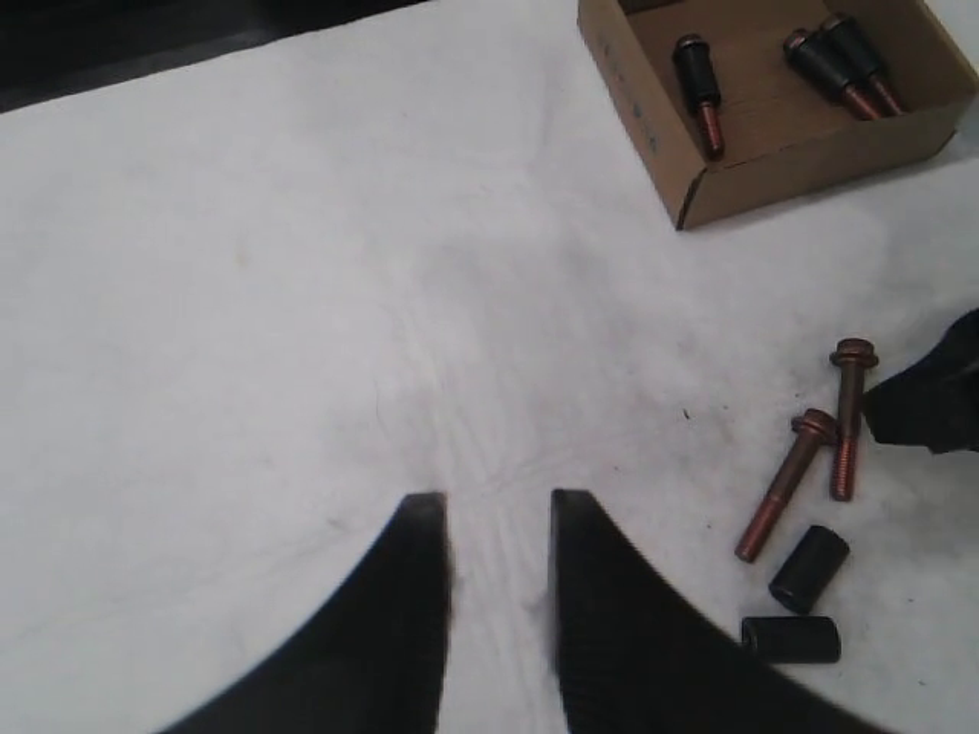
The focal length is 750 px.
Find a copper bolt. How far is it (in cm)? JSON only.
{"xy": [814, 427], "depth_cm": 32.9}
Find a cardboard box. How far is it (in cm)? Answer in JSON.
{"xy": [797, 144], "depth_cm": 33.8}
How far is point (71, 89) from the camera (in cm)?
42.5
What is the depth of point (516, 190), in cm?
38.9
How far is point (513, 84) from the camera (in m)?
0.415
